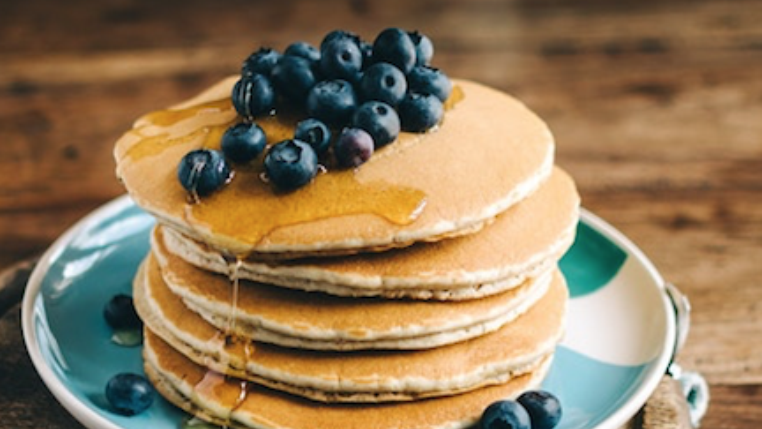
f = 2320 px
(1) Give the true size of the pancake located at [344, 198] along its longest axis. In cm, please. Just the number.
Solution: 12.8
(2) How far is the pancake located at [344, 198] from where the picture was taken? In cm, please. Just the number.
Solution: 69.0
